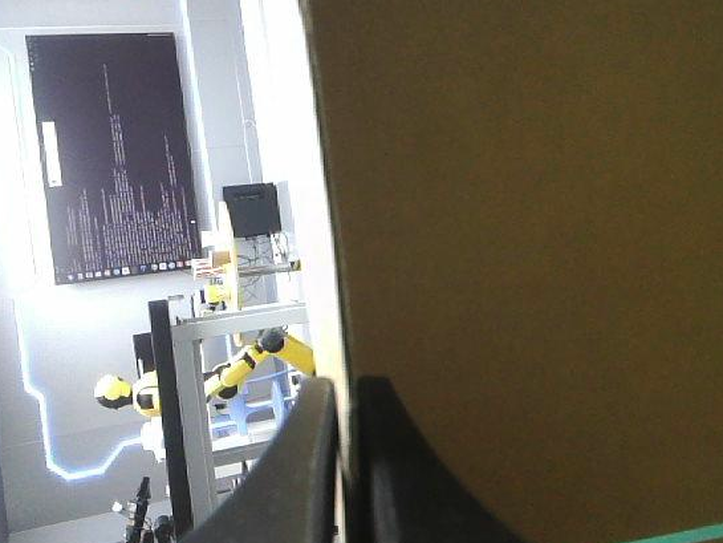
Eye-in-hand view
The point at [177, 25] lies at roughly 5.55m from the camera.
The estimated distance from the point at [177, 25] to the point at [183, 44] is 0.16m.
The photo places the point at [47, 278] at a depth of 5.36m.
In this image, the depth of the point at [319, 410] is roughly 0.10m.
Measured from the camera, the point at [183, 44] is 5.57m away.
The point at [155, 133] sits 5.54m from the camera.
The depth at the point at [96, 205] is 5.43m.
